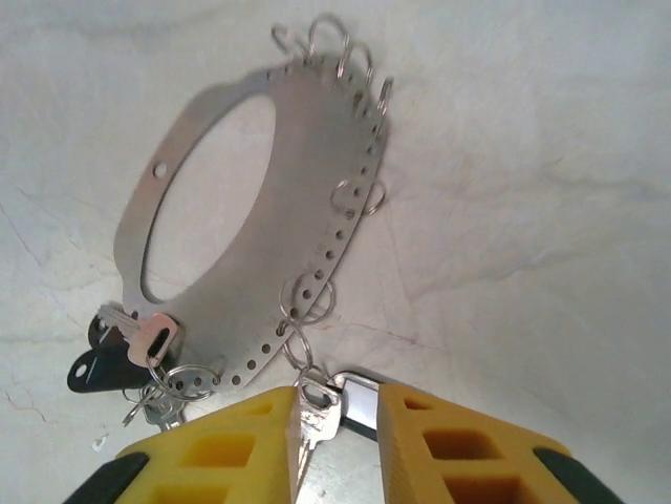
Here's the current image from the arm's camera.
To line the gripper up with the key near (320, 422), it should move 0.2 inches to the left and 2.4 inches down.
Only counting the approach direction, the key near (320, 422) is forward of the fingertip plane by 2.0 inches.
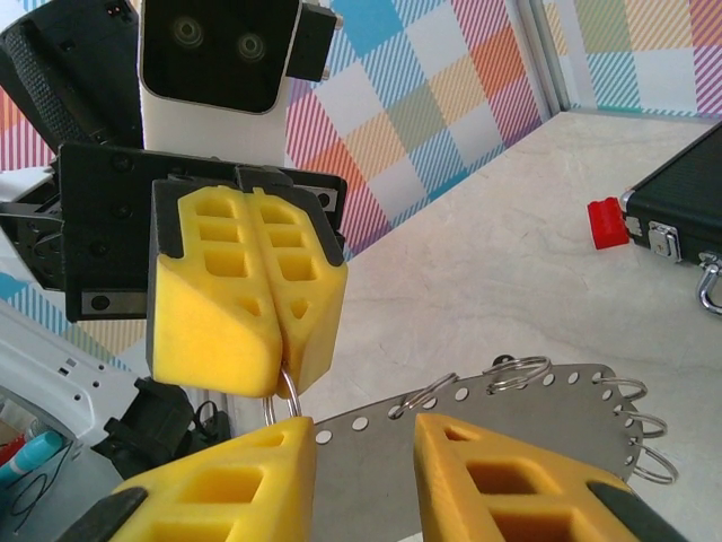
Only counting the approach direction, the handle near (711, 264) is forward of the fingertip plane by 10.4 inches.
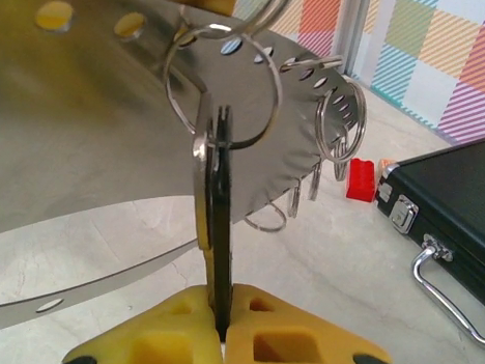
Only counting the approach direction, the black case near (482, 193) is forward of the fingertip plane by 12.0 inches.
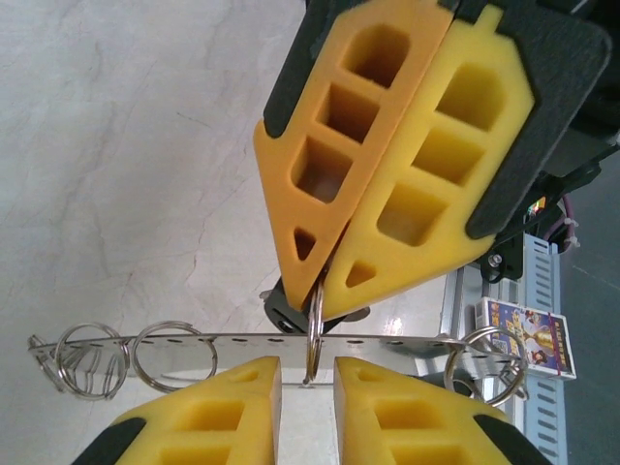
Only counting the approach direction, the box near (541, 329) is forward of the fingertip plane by 8.3 inches.
